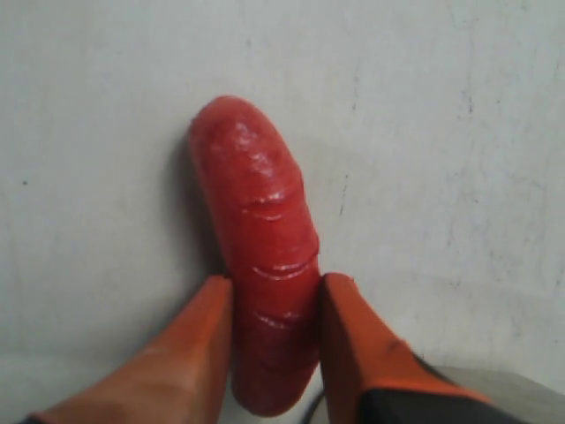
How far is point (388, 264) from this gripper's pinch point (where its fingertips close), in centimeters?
4.7

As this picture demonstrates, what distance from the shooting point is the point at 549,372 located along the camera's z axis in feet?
0.62

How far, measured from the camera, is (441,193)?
152 millimetres

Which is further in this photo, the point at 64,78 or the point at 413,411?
the point at 64,78

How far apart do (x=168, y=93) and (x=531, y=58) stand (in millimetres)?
130

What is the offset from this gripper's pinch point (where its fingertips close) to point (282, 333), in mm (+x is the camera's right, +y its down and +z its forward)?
(1, 3, -12)

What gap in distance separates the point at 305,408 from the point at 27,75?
0.414 ft

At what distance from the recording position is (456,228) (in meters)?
0.16

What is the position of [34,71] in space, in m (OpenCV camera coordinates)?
(-0.055, -0.027, 0.099)

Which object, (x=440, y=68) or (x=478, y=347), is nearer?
(x=440, y=68)

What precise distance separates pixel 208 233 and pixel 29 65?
5.8 centimetres

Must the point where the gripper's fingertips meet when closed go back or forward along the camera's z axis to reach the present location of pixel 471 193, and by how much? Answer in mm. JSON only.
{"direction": "forward", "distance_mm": 37}

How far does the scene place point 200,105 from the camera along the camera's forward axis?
11.4cm

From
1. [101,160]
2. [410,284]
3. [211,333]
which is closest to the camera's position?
[211,333]

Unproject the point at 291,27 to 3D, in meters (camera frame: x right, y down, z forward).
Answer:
(0.003, -0.046, 0.121)

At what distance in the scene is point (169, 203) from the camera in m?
0.12

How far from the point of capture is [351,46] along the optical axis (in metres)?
0.13

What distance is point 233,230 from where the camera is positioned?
0.343ft

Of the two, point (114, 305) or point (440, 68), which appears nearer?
point (114, 305)

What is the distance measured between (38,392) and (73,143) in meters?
0.06

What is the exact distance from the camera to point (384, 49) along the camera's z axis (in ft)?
0.44

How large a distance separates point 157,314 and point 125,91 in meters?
0.06

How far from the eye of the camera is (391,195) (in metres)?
0.14

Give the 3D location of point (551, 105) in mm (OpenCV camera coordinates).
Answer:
(102, -33, 167)

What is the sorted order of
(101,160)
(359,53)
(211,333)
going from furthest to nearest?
(359,53) > (101,160) > (211,333)

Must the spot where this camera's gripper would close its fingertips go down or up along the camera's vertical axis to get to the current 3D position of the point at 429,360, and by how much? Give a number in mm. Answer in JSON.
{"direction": "down", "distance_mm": 30}

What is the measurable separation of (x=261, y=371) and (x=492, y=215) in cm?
10.4
